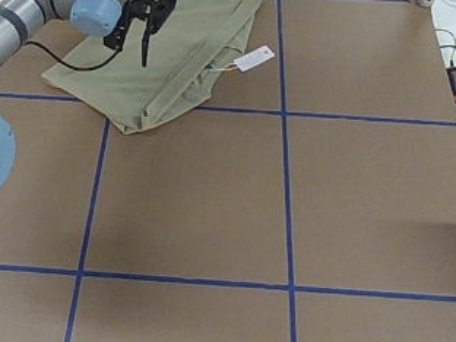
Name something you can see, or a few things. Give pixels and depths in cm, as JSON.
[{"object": "olive green long-sleeve shirt", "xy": [208, 31], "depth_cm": 136.3}, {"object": "white paper hang tag", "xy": [255, 57], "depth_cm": 132.9}]
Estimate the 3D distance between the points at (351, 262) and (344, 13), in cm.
68.3
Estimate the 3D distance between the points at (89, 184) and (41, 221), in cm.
12.1
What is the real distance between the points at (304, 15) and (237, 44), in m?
0.22
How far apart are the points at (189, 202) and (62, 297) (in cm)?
30.3
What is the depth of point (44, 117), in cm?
122.2
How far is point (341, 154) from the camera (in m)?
1.18
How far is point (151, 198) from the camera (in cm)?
111.1
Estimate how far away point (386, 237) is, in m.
1.06
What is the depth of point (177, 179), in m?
1.13
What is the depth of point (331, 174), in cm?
114.6
